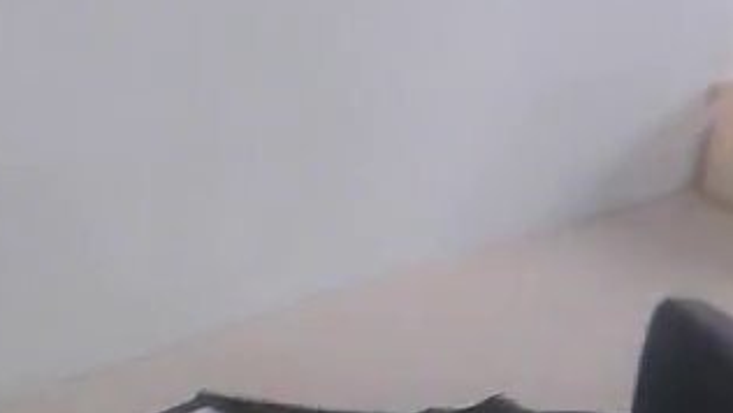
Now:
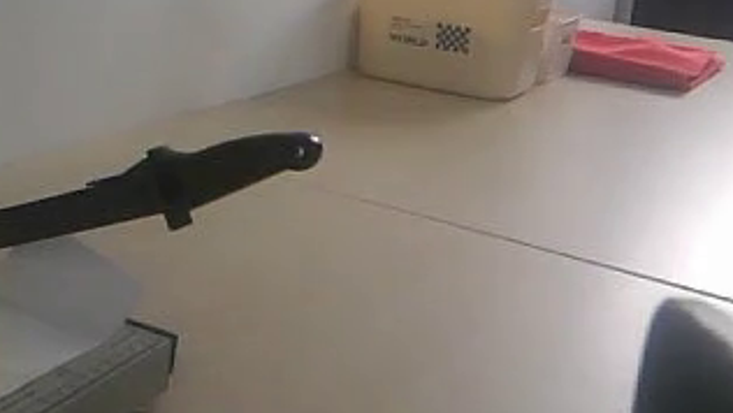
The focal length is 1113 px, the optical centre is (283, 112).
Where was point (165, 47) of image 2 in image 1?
[495, 174]
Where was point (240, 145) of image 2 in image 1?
out of view
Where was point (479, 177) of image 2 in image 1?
out of view
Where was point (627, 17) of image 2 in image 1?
out of view
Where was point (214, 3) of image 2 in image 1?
[551, 128]
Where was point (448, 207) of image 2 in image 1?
out of view
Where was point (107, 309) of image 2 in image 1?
out of view
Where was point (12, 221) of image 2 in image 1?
out of view
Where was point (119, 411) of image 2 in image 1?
out of view
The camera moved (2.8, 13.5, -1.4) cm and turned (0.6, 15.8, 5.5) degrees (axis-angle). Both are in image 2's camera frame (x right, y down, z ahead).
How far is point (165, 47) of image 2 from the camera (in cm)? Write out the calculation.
Match in image 1: (495, 174)
Lens distortion: small
With the camera's turn undone = (495, 174) rotated by (-0.6, -15.8, -5.5) degrees = (191, 179)
Parallax in y = 179 - 47 = 132 px
Pixels from centre = 179 - 112 = 67 px
Depth = (focal length · move down - pixels from centre · move ahead) / parallax = (1113 · 13.5 - 67 · (-1.4)) / 132 = (15025.5 - (-93.8)) / 132 = 15119.3 / 132 = 114.5 cm
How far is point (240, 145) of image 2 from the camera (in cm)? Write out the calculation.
Match in image 1: out of view, so can't triangulate
Depth ≈ 58.2 cm
